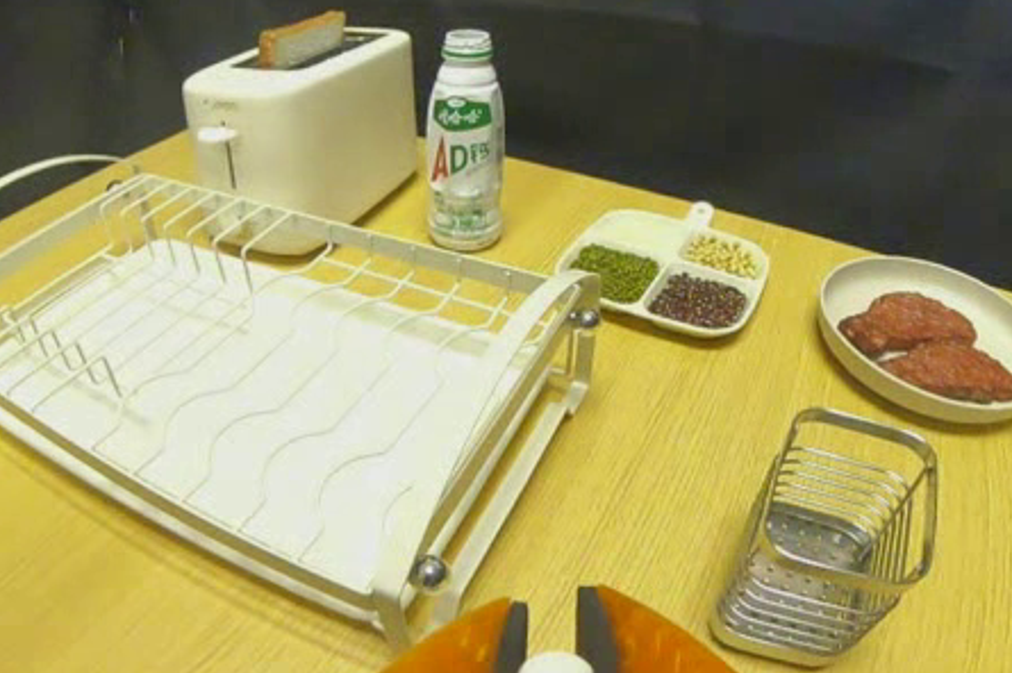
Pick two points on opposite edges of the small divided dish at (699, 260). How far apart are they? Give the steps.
True span ≈ 15.9 cm
Edges: (579, 235), (763, 289)
Span in pixels = √((763 - 579)² + (289 - 235)²) = 192 px
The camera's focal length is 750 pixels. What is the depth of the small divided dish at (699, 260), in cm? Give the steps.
Distance = focal length × true span / span in pixels = 750 × 15.9 / 192 = 62.1 cm
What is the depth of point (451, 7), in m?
0.777
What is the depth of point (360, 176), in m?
0.598
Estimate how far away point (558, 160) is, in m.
0.854
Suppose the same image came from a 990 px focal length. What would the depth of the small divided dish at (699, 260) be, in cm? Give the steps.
Distance = focal length × true span / span in pixels = 990 × 15.9 / 192 = 82.0 cm
